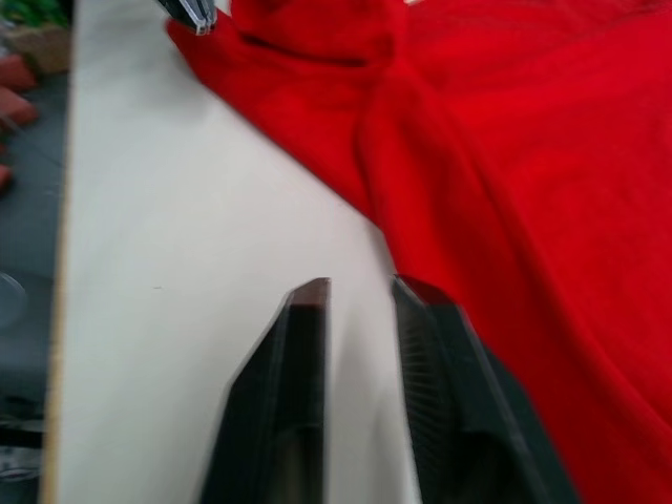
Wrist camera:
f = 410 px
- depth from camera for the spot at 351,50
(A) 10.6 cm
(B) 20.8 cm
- (B)
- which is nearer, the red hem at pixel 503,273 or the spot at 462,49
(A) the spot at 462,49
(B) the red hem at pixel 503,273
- (B)
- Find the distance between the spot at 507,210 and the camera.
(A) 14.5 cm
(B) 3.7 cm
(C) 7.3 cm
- (A)
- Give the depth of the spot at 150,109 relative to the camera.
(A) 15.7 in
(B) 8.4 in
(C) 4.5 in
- (B)
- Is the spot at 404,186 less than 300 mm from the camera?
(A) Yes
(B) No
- (A)
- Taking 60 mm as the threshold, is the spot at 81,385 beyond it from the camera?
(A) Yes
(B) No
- (A)
